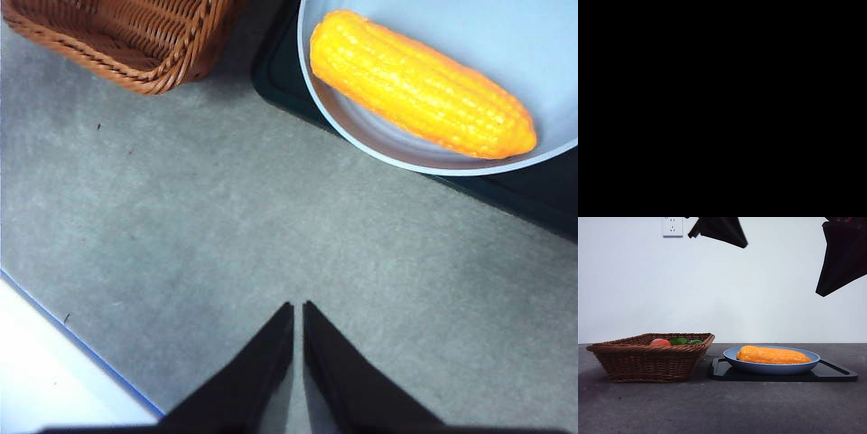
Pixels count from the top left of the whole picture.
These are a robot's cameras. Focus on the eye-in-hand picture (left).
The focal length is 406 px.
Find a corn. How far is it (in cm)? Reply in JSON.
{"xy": [424, 83], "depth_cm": 21.2}
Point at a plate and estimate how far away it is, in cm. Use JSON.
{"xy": [361, 136], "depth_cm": 24.3}
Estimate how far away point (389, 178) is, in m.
0.26
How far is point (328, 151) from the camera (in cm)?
27.0
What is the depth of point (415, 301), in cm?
24.0
